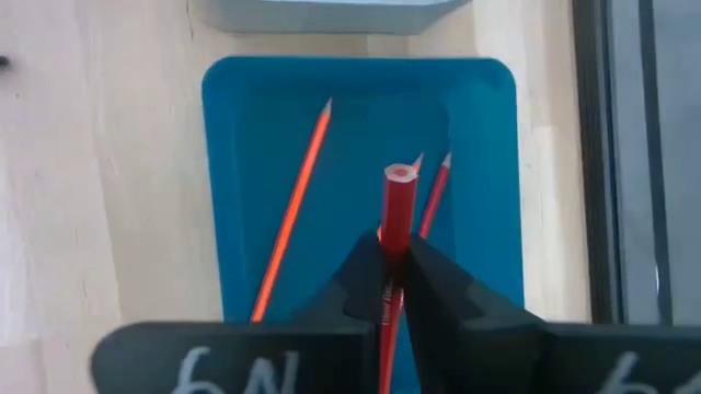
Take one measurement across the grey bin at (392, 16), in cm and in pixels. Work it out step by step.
True span ≈ 15.7 cm
Edges: (206, 17), (439, 17)
Span in the image = 439 - 206 = 233 px
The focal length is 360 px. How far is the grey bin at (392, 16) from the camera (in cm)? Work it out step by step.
Distance = focal length * true span / span in the image = 360 * 15.7 / 233 = 24.3 cm
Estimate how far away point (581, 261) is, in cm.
32.4
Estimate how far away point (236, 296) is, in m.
0.25
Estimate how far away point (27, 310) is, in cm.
21.8
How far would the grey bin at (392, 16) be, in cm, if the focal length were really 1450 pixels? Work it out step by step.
Distance = focal length * true span / span in the image = 1450 * 15.7 / 233 = 97.7 cm
